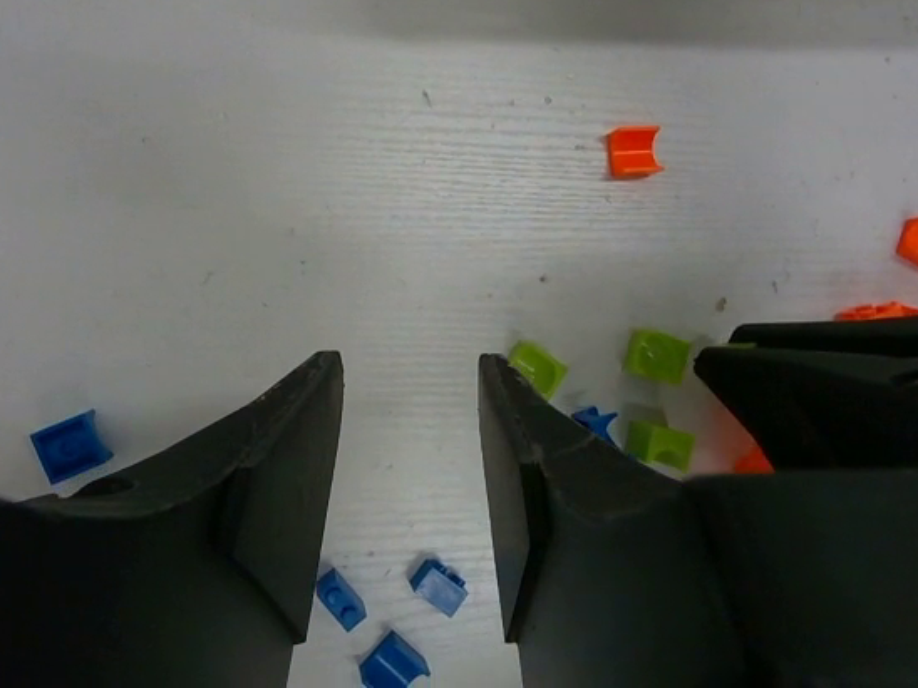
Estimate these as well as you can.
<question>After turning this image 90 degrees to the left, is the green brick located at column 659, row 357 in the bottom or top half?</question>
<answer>Top</answer>
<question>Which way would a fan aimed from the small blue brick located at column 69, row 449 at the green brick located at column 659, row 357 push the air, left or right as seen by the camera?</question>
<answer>Right</answer>
